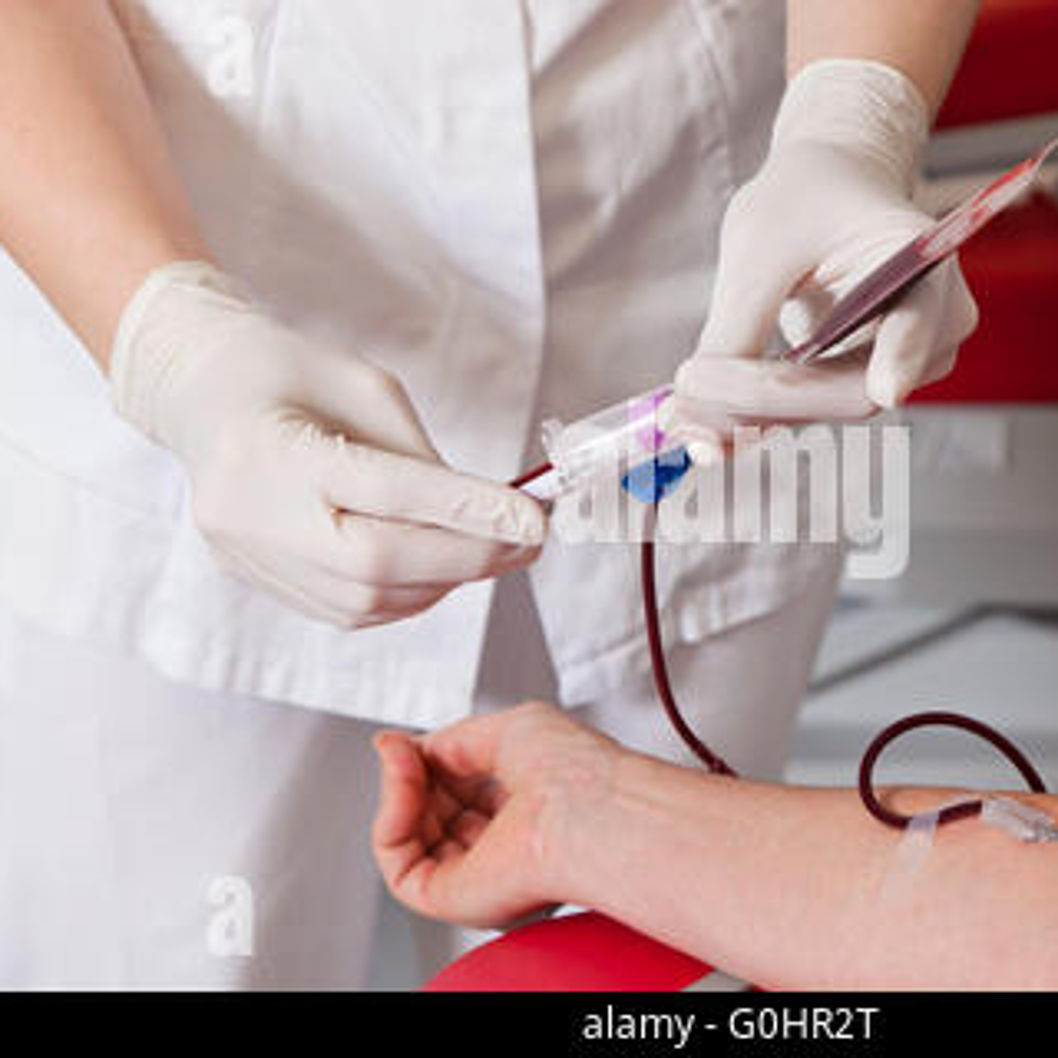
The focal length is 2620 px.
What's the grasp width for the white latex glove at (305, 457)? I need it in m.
0.094 m
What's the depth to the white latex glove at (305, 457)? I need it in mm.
976 mm
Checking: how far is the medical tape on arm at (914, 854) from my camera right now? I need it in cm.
96.4 cm
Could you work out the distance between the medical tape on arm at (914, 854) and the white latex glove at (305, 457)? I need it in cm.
26.9 cm
